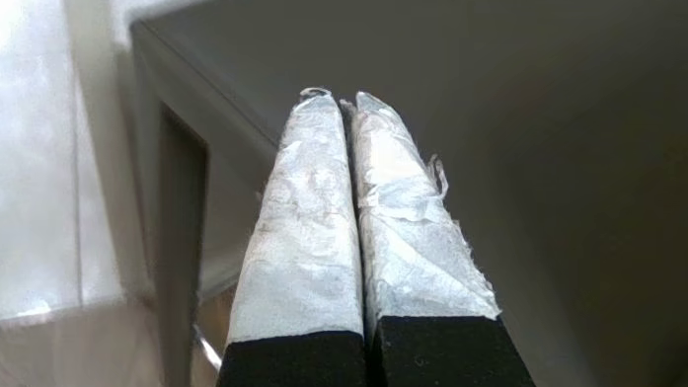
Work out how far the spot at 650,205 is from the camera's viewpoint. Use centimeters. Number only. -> 36
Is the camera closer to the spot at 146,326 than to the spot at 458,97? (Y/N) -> N
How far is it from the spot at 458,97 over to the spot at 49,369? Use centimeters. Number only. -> 68
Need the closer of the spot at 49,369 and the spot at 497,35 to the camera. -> spot at 497,35
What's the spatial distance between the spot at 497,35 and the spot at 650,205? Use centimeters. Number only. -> 15
